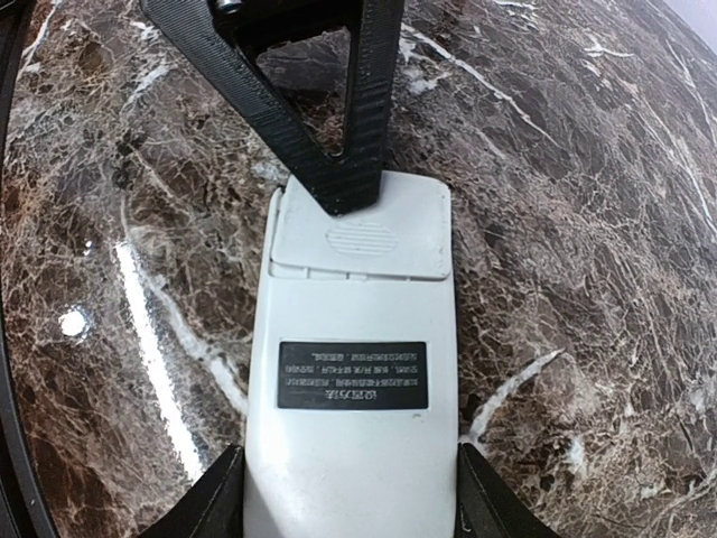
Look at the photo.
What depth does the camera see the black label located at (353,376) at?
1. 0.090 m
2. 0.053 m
1
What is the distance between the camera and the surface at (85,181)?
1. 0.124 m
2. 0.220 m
1
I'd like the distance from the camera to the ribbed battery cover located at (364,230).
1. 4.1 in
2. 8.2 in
1
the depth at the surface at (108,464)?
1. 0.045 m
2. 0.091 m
2
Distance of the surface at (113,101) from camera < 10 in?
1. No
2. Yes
2
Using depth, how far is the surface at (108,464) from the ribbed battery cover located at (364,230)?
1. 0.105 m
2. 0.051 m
1
